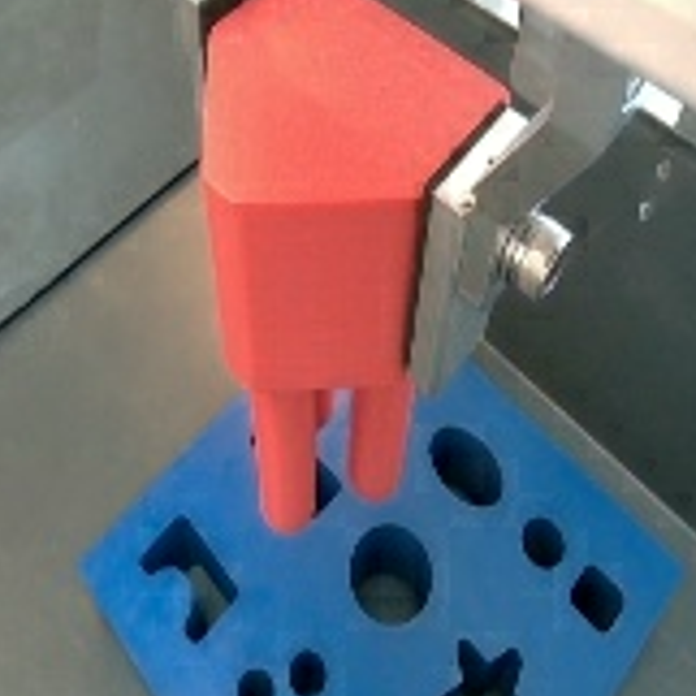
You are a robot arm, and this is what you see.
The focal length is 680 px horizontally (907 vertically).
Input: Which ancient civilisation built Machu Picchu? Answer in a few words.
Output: The Inca civilisation
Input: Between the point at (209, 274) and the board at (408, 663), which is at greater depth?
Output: the point at (209, 274)
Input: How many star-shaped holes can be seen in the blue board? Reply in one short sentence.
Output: There is one star-shaped hole.
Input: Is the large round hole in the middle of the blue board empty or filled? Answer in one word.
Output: Empty
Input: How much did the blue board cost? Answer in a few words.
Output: Can't tell from the photo.
